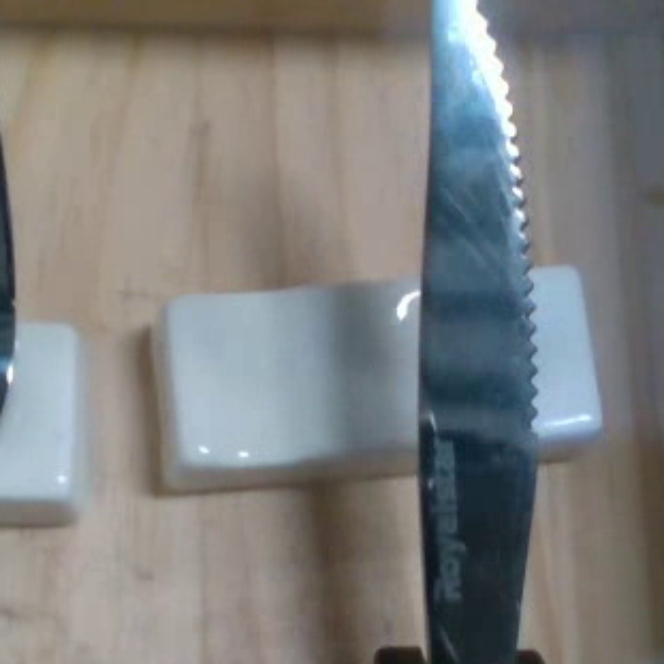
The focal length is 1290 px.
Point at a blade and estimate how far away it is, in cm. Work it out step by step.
Location: (475, 278)
Edge pixels: (421, 367), (532, 367)
Size in pixels = 532 − 421 = 111 px
Physical size ≈ 1.5 cm
Distance from the camera = focal length × physical size / size in pixels = 1290 × 1.5 / 111 = 17.4 cm
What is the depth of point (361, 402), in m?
0.221
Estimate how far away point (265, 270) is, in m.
0.242
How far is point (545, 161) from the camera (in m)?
0.250
